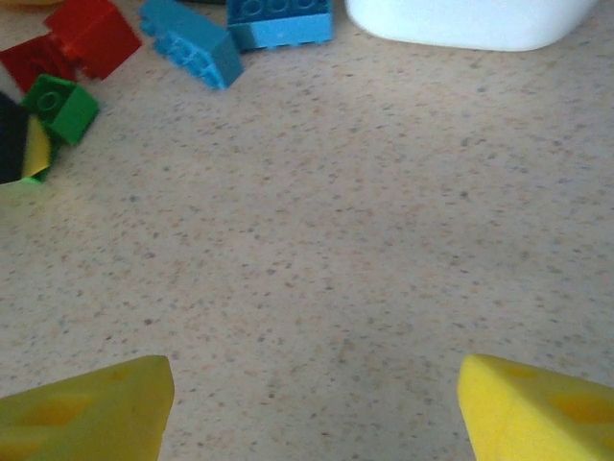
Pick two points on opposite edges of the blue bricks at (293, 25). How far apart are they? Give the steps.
True size ≈ 6.3 cm
Edge pixels: (227, 25), (332, 25)
Size in pixels = 332 − 227 = 105 px
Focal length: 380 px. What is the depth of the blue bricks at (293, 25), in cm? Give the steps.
Depth = focal length × true size / size in pixels = 380 × 6.3 / 105 = 22.8 cm
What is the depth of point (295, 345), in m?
0.19
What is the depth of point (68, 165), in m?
0.24
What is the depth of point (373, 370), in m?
0.18
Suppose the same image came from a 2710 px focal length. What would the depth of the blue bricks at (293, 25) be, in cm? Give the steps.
Depth = focal length × true size / size in pixels = 2710 × 6.3 / 105 = 162.6 cm
